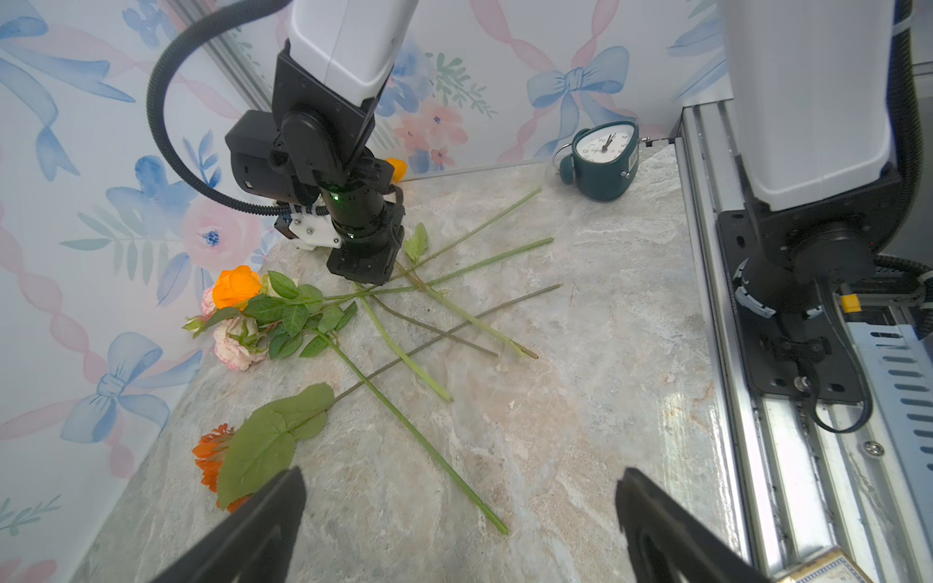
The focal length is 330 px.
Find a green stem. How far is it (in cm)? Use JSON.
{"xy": [425, 444], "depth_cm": 34.7}
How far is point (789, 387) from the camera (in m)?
0.27
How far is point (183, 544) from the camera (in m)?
0.38
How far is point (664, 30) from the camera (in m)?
0.42
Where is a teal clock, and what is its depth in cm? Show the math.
Location: (600, 164)
Endpoints: (592, 128), (610, 200)
Size in pixels = √((610 − 592)² + (200 − 128)²) = 74 px
Physical size ≈ 9.6 cm
Depth = focal length × physical size / size in pixels = 330 × 9.6 / 74 = 42.8 cm
